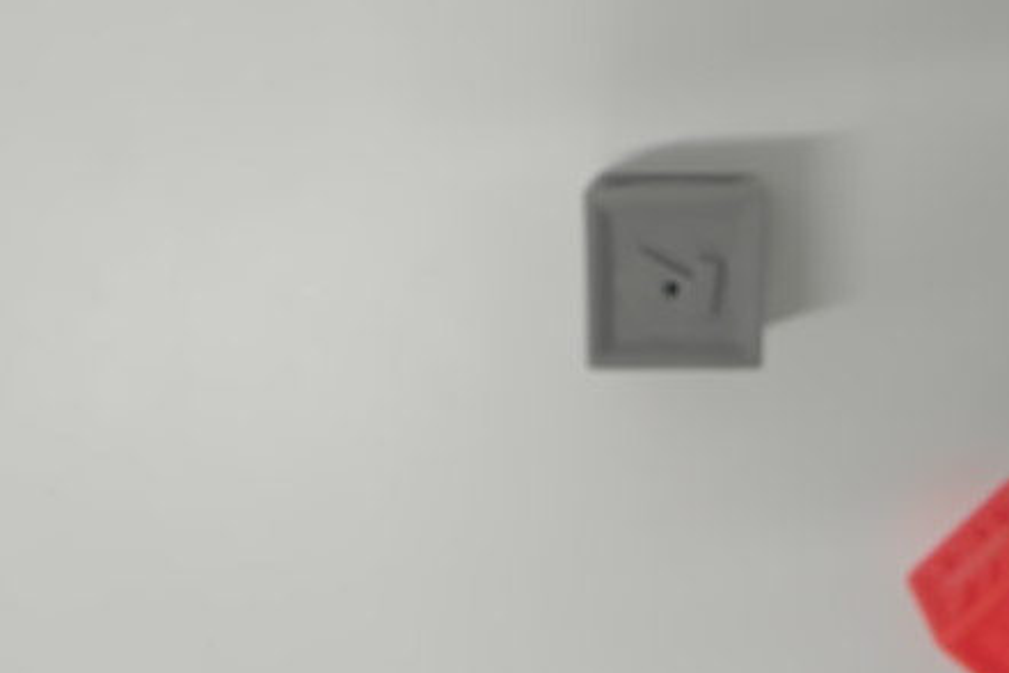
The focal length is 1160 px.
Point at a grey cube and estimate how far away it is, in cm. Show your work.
Pixel: (673, 239)
Edge pixels: (589, 270), (760, 270)
Apparent span = 760 − 589 = 171 px
True span ≈ 5.2 cm
Depth = focal length × true span / apparent span = 1160 × 5.2 / 171 = 35.3 cm
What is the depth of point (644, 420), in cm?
41.7
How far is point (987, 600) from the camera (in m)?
0.382
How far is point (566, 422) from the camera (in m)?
0.418
